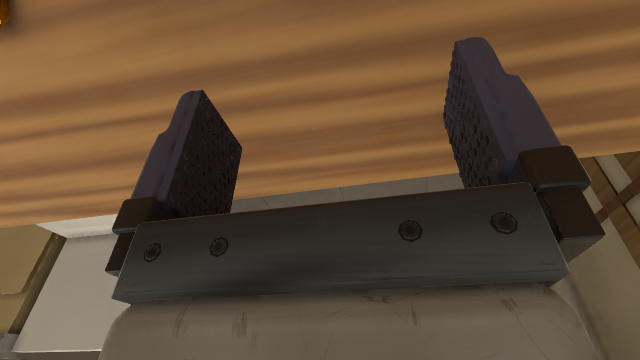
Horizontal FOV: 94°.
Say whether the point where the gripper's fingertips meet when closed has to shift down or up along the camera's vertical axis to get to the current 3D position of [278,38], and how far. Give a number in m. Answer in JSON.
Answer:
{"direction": "up", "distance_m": 0.077}

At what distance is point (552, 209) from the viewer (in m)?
0.07

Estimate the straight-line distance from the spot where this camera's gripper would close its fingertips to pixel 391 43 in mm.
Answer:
142

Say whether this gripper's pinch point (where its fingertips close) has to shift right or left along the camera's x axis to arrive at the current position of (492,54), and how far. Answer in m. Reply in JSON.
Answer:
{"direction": "right", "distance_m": 0.051}

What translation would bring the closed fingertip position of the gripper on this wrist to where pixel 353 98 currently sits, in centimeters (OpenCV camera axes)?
(2.8, -4.4, 15.4)

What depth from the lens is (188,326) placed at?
2.40 inches

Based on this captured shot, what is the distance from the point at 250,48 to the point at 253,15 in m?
0.03

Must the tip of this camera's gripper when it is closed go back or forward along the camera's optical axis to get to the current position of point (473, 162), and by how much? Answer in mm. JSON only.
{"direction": "back", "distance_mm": 29}

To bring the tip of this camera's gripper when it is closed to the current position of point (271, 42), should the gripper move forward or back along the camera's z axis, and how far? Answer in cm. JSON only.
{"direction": "forward", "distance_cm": 10.8}

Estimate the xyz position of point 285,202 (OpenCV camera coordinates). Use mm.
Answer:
(-222, 145, 1942)

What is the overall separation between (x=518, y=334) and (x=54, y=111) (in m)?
0.39

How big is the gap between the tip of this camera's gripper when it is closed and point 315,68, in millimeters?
142

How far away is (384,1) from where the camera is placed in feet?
0.69

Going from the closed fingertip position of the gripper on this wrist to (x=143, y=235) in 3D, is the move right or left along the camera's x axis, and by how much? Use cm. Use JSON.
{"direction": "left", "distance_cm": 4.9}

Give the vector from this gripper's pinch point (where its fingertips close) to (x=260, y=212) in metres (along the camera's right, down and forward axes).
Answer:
(-0.018, 0.040, -0.054)

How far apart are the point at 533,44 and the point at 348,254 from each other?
267 mm

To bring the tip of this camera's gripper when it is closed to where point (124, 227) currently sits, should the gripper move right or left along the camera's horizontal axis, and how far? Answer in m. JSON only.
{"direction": "left", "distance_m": 0.060}

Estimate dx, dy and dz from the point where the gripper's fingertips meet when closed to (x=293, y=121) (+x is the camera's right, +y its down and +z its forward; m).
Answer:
(-0.031, -0.027, 0.179)

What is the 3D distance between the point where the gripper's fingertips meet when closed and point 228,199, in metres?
0.06

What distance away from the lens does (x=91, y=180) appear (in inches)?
15.63
